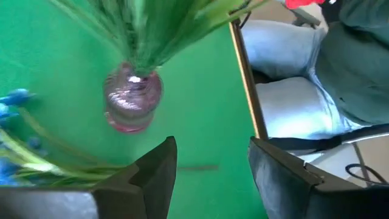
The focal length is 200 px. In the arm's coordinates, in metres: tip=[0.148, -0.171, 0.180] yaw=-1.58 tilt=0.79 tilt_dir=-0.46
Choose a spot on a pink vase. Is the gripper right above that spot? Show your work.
Pink vase: at (131, 100)
Spot straight below the gripper: (150, 167)
Gap right in the picture ≈ -0.041 m
Gap up in the picture ≈ 0.056 m
Picture right, in the arm's axes = (cos(yaw), sin(yaw)) = (cos(-1.58), sin(-1.58)) = (-0.009, -1.000)
Picture up, in the arm's axes = (-sin(yaw), cos(yaw)) = (1.000, -0.009)
Move = gap right × picture right + gap up × picture up = -0.041 × (-0.009, -1.000) + 0.056 × (1.000, -0.009) = (0.056, 0.040) m
Goal = tip + move = (0.148, -0.171) + (0.056, 0.040) = (0.204, -0.131) m
Length of the move = √(0.056² + 0.040²) = 0.069 m
Lined up (within 0.02 m)? 0.069 ≥ 0.02, so no
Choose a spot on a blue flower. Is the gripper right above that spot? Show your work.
Blue flower: at (4, 111)
Spot straight below the gripper: (150, 167)
Gap right in the picture ≈ -0.151 m
Gap up in the picture ≈ 0.045 m
Picture right, in the arm's axes = (cos(yaw), sin(yaw)) = (cos(-1.58), sin(-1.58)) = (-0.009, -1.000)
Picture up, in the arm's axes = (-sin(yaw), cos(yaw)) = (1.000, -0.009)
Move = gap right × picture right + gap up × picture up = -0.151 × (-0.009, -1.000) + 0.045 × (1.000, -0.009) = (0.046, 0.151) m
Goal = tip + move = (0.148, -0.171) + (0.046, 0.151) = (0.194, -0.020) m
Length of the move = √(0.046² + 0.151²) = 0.158 m
Lined up (within 0.02 m)? 0.158 ≥ 0.02, so no
